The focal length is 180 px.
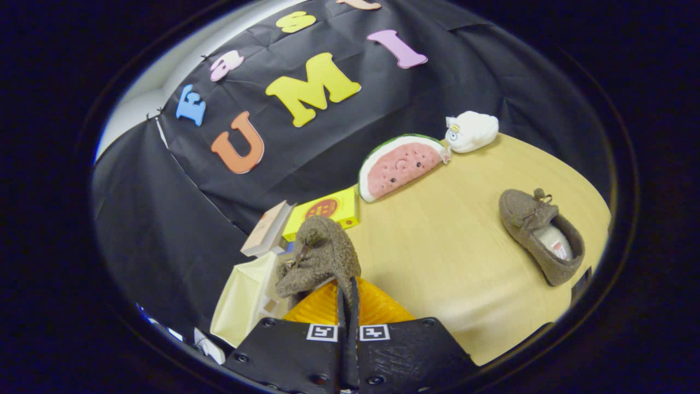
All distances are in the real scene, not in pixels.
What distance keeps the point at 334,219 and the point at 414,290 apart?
33.2 cm

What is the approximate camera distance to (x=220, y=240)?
2.717 feet

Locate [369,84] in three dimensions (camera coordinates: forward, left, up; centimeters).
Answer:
(60.4, -6.1, 57.5)

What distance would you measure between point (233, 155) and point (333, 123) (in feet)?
1.893

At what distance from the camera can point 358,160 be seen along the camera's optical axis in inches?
31.72

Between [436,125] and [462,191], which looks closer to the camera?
[462,191]

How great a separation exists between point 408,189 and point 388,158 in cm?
12.8

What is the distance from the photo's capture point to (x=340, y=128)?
0.723 metres

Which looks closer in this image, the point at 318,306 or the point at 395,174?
the point at 318,306

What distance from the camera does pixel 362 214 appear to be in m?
0.559

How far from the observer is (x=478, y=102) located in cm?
59.4

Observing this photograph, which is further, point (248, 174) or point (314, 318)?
point (248, 174)

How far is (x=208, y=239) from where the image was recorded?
2.489 ft

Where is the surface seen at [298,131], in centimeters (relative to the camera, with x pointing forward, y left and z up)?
(72.2, 25.9, 36.2)

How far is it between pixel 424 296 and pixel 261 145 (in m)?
0.921

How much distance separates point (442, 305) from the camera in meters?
0.203

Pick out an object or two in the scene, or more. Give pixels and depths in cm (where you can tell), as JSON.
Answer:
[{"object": "white plush toy", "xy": [472, 132], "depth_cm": 40.5}, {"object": "brown fuzzy shoe", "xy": [320, 257]}, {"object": "light wooden bench", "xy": [437, 262], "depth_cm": 28.0}, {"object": "pale storage box", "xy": [246, 299], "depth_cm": 32.7}, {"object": "watermelon-slice plush", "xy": [402, 164], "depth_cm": 49.2}, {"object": "yellow carton", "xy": [328, 210], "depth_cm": 57.1}]

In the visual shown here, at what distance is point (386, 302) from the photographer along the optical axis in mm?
96
